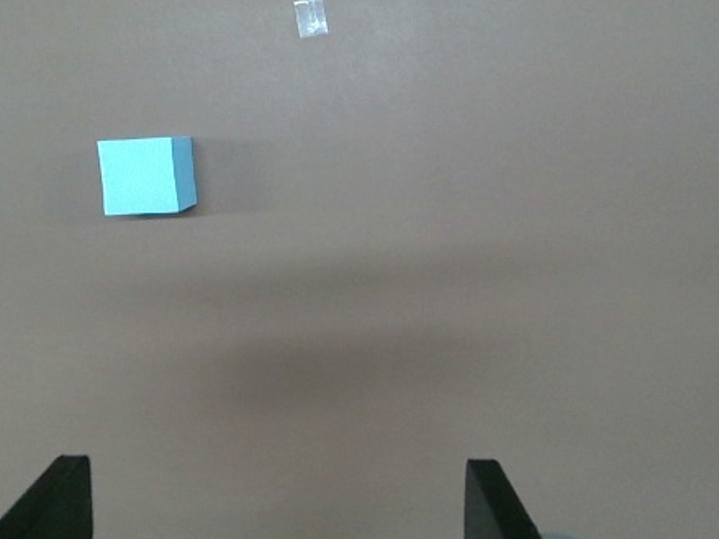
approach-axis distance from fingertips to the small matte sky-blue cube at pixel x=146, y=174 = 13.6 in
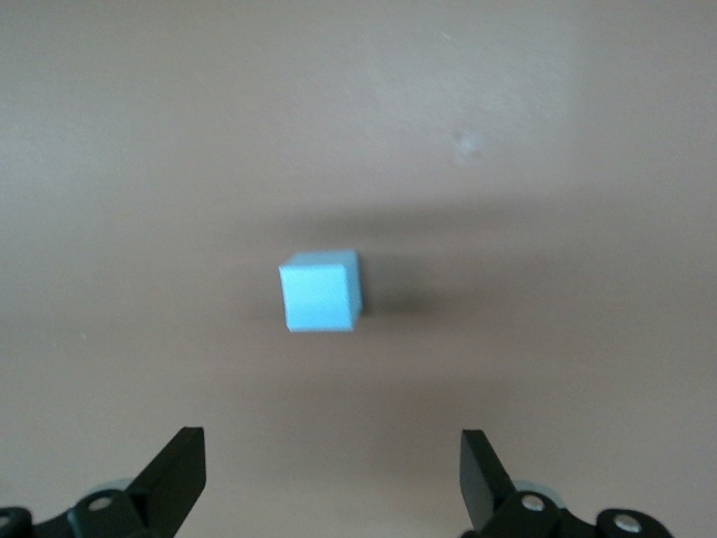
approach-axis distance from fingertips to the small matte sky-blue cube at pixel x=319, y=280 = 9.1 in
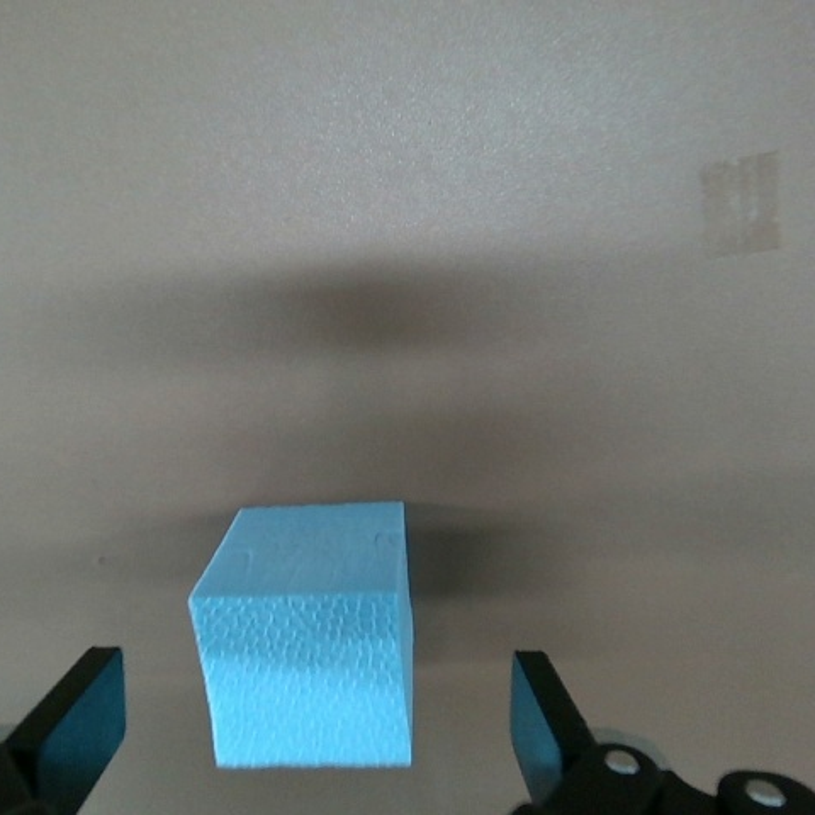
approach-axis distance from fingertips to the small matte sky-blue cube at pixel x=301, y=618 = 0.7 in
